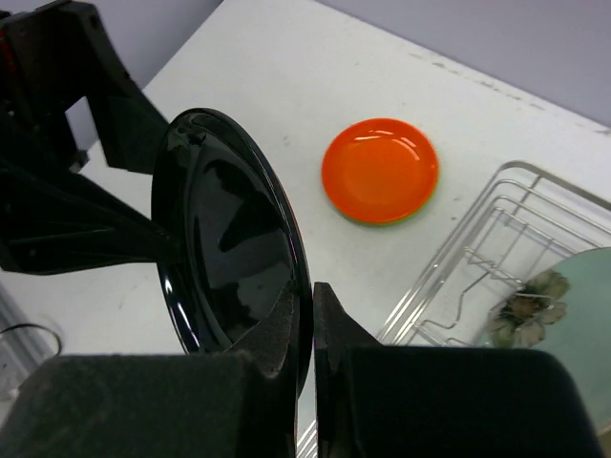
If you measured straight from the point at x=128, y=232 to the orange plate at x=380, y=170 with a ruler, what would you get (meters)? A rough figure will do. -> 0.37 m
Which one's further back, the lime green plate at x=390, y=218 or the point at x=318, y=74? -> The point at x=318, y=74
The orange plate at x=380, y=170 is how far from the camera (meters)? A rough figure will do. -> 0.50 m
Say the depth of the point at x=128, y=232. Measure in meters. A rough figure will do. -> 0.19 m
How far is the point at x=533, y=142 from where the picture was taken (meters)? A rough figure will do. -> 0.48 m
